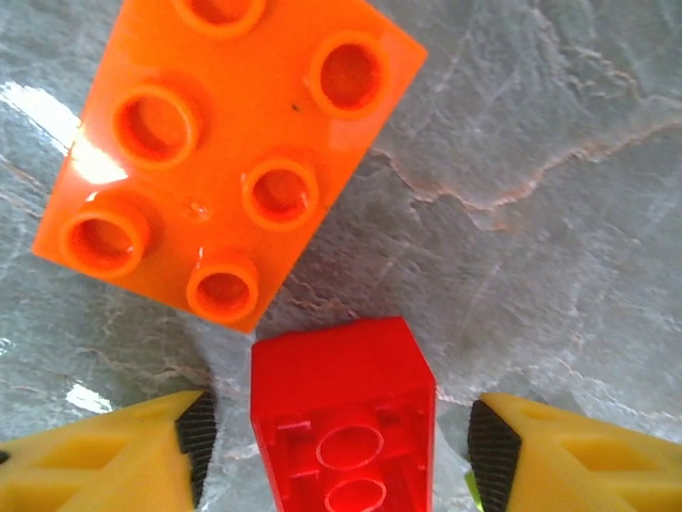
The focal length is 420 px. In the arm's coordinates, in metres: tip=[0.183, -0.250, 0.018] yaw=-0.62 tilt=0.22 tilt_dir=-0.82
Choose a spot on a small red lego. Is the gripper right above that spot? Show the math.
Small red lego: pixel (344, 395)
Going straight down, the gripper lands at: (341, 412)
Offset right in the image ~ -0.002 m
Offset up in the image ~ 0.020 m
Image right, in the arm's axes = (cos(yaw), sin(yaw)) = (cos(-0.62), sin(-0.62)) = (0.814, -0.581)
Image up, in the arm's axes = (-sin(yaw), cos(yaw)) = (0.581, 0.814)
Move = offset right * image right + offset up * image up = -0.002 * (0.814, -0.581) + 0.020 * (0.581, 0.814) = (0.010, 0.017) m
Goal = tip + move = (0.183, -0.250) + (0.010, 0.017) = (0.193, -0.233) m
Length of the move = sqrt(0.010**2 + 0.017**2) = 0.01972 m
Lined up (within 0.02 m)? 0.01972 < 0.02, so yes
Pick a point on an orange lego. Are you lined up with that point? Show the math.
Orange lego: pixel (232, 114)
Going straight down, the gripper lands at: (341, 412)
Offset right in the image ~ -0.015 m
Offset up in the image ~ 0.067 m
Image right, in the arm's axes = (cos(yaw), sin(yaw)) = (cos(-0.62), sin(-0.62)) = (0.814, -0.581)
Image up, in the arm's axes = (-sin(yaw), cos(yaw)) = (0.581, 0.814)
Move = offset right * image right + offset up * image up = -0.015 * (0.814, -0.581) + 0.067 * (0.581, 0.814) = (0.027, 0.063) m
Goal = tip + move = (0.183, -0.250) + (0.027, 0.063) = (0.210, -0.187) m
Length of the move = sqrt(0.027**2 + 0.063**2) = 0.069 m
Lined up (within 0.02 m)? 0.069 >= 0.02, so no
